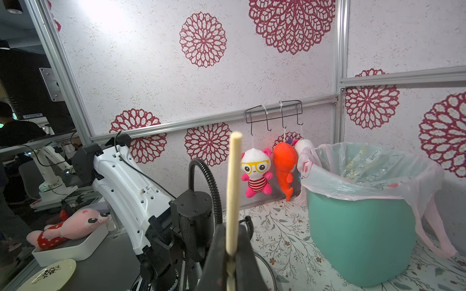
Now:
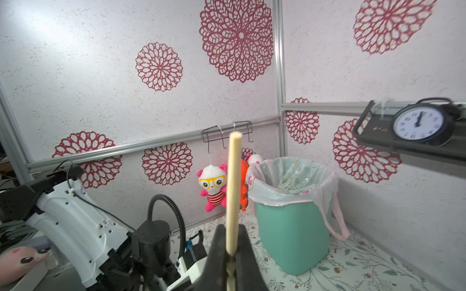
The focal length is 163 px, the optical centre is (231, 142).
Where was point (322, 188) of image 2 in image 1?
[419, 183]
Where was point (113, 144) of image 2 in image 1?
[159, 122]
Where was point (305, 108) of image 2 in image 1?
[378, 82]
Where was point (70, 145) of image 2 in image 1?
[123, 122]
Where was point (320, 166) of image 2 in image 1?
[407, 155]
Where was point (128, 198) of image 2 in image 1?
[172, 176]
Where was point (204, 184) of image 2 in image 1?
[246, 168]
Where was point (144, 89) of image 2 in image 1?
[187, 65]
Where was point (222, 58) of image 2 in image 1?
[271, 26]
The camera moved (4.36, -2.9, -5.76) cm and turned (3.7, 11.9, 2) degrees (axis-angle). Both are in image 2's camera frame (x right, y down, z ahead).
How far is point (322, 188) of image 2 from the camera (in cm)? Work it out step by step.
Same point in image 1: (419, 183)
Lens distortion: small
With the camera's turn undone = (419, 183) rotated by (-3.7, -11.9, -2) degrees = (358, 181)
Shift in x = 358 - 322 = 36 px
Pixels from centre = 358 - 231 = 127 px
Depth = (focal length × move right - pixels from centre × move ahead) / shift = (163 × 4.36 - 127 × (-5.76)) / 36 = (710.68 - (-731.52)) / 36 = 1442.2 / 36 = 40.1 cm
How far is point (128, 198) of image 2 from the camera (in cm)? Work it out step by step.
Same point in image 1: (172, 176)
Lens distortion: small
With the camera's turn undone = (172, 176) rotated by (-3.7, -11.9, -2) degrees = (130, 194)
Shift in y = 194 - 198 = -4 px, too small to triangulate
Depth by eye ≈ 69.0 cm
